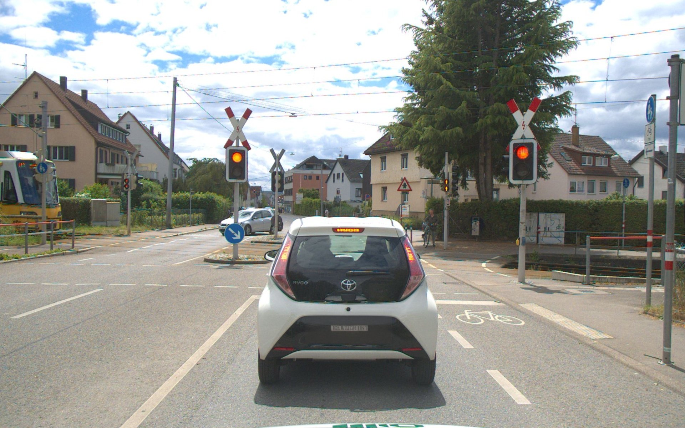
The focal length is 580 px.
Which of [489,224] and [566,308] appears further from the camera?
[489,224]

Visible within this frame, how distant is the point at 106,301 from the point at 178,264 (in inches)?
264

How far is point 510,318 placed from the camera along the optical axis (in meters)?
8.78

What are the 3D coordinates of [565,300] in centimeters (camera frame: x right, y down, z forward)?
(392, 154, 1038)

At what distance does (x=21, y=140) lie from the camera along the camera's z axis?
52.6m

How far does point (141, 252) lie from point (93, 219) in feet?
45.6

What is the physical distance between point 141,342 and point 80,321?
1.71 meters

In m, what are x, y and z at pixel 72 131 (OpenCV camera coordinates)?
(-25.39, -6.94, 53.12)

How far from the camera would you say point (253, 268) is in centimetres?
1560

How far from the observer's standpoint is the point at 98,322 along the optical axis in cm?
785

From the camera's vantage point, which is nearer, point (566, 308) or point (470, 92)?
point (566, 308)

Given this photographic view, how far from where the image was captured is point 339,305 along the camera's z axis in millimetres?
4908

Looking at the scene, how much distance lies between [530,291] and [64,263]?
40.6 feet

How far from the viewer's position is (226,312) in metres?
8.79

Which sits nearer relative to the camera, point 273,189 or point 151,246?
point 151,246

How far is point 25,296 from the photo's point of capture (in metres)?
10.1

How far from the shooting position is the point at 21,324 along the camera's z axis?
7.69 metres

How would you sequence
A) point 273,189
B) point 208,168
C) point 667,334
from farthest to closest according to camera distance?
point 208,168 > point 273,189 > point 667,334

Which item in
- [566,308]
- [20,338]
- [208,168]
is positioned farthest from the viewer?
[208,168]

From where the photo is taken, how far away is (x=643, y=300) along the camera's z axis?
10476 millimetres

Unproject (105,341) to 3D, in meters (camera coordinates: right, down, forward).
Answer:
(-2.84, 1.47, 6.75)

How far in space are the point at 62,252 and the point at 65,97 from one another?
42.4 metres

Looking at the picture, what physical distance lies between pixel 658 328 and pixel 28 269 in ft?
46.3
